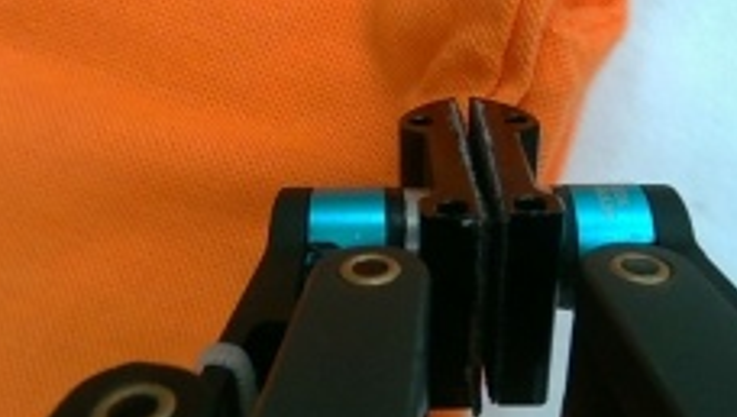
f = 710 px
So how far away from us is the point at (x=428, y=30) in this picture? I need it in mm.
around 124 mm
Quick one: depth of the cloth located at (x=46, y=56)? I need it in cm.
around 13.0 cm
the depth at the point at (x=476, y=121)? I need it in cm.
around 10.2 cm
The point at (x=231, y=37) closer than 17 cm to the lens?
yes
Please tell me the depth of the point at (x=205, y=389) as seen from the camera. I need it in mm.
around 64 mm
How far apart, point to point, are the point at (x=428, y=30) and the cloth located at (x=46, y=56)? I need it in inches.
around 2.7 in
